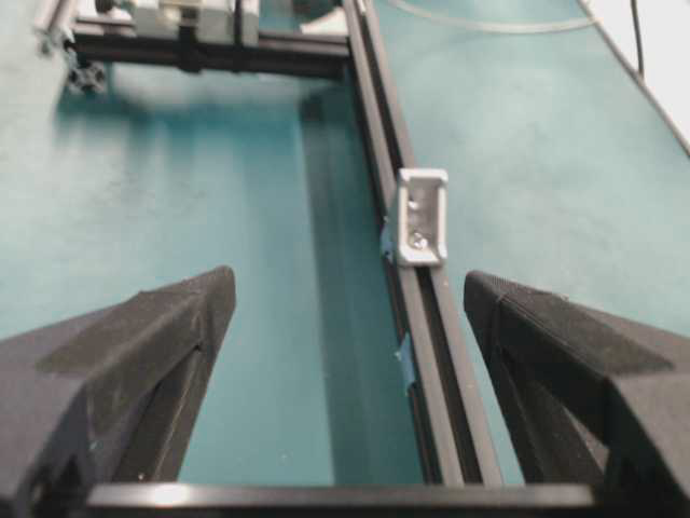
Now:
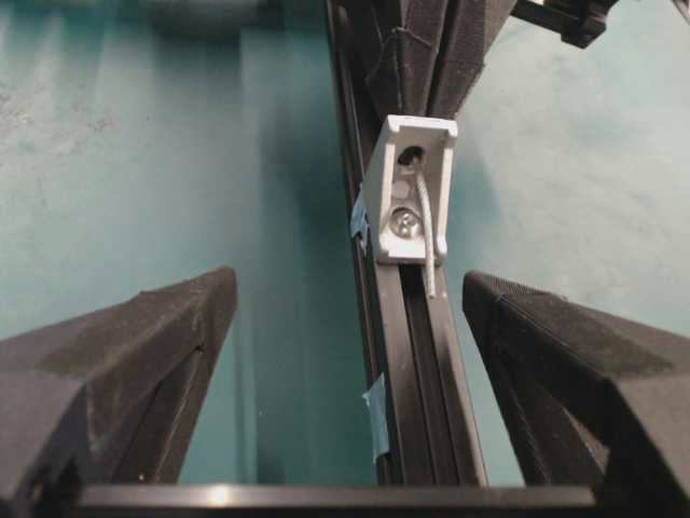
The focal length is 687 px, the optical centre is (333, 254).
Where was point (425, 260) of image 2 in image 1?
[432, 263]
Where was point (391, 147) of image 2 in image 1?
[404, 190]
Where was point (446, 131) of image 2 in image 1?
[440, 177]
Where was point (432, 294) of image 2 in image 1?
[439, 284]
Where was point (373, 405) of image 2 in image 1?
[403, 357]
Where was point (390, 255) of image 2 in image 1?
[408, 260]
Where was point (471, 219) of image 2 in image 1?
[470, 245]
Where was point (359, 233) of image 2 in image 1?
[386, 251]
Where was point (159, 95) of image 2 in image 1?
[237, 173]
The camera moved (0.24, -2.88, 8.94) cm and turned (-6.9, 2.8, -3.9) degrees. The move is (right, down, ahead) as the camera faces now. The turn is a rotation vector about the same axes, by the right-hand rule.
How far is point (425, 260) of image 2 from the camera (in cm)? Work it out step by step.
In image 1: (432, 263)
Lens distortion: small
With the camera's turn undone = (432, 263) rotated by (6.9, -2.8, 3.9) degrees = (400, 186)
Shift in y = 186 - 260 = -74 px
Pixels from centre = 186 - 254 = -68 px
Depth = (focal length * move down - pixels from centre * move ahead) / shift = (687 * (-2.88) - (-68) * 8.94) / (-74) = (-1978.56 - (-607.92)) / (-74) = -1370.64 / (-74) = 18.5 cm
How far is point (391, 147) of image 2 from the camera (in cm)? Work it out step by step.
In image 1: (404, 190)
Lens distortion: small
With the camera's turn undone = (404, 190) rotated by (6.9, -2.8, 3.9) degrees = (378, 110)
Shift in y = 110 - 147 = -37 px
Pixels from centre = 110 - 254 = -144 px
Depth = (focal length * move down - pixels from centre * move ahead) / shift = (687 * (-2.88) - (-144) * 8.94) / (-37) = (-1978.56 - (-1287.36)) / (-37) = -691.2 / (-37) = 18.7 cm
